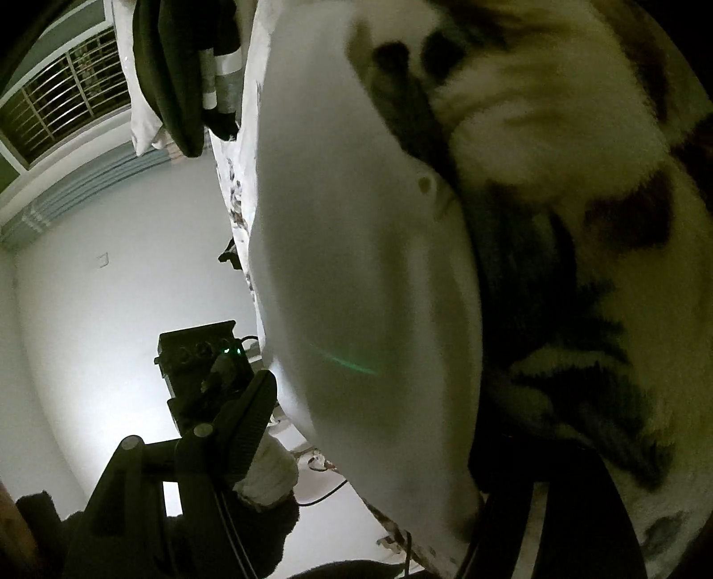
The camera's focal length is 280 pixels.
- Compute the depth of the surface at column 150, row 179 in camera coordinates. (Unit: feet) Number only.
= 4.6
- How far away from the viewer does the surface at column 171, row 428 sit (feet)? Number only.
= 4.5
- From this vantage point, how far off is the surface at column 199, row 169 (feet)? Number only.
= 5.2
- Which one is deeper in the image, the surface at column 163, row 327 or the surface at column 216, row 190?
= surface at column 216, row 190
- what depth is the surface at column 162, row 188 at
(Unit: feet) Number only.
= 5.0
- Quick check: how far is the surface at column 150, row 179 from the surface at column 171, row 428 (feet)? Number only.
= 5.6
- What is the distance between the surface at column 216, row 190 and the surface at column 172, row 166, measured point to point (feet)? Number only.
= 1.4
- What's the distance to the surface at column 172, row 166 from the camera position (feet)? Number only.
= 4.8
